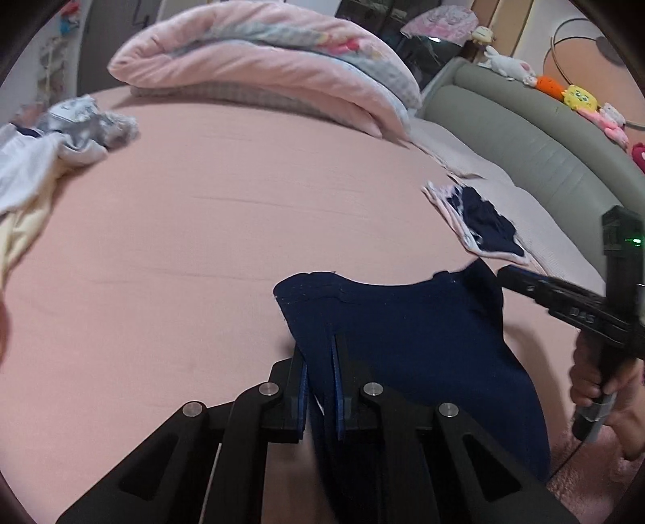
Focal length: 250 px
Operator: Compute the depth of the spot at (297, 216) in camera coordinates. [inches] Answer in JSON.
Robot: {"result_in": 9.9}
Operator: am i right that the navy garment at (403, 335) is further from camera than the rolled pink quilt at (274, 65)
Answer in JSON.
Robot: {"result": false}
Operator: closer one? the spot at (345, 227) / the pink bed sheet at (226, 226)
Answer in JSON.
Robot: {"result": "pink bed sheet at (226, 226)"}
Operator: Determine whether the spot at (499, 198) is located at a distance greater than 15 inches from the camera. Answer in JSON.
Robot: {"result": true}
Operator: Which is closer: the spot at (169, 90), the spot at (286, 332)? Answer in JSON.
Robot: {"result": "spot at (286, 332)"}
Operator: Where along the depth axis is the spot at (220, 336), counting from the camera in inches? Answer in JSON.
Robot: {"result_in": 5.7}
